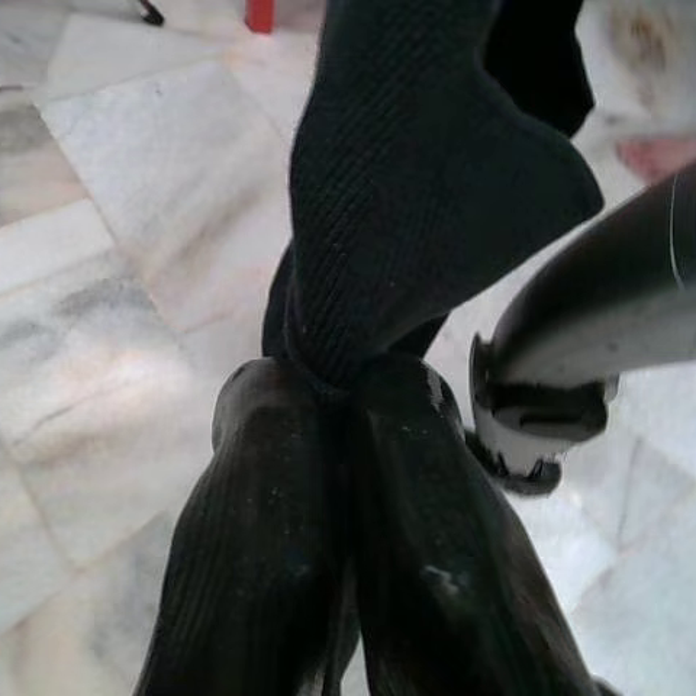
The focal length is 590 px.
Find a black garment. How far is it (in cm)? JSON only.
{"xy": [429, 187], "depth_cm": 7.3}
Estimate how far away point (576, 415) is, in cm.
37.8
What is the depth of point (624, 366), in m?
0.32
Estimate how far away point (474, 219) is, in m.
0.08
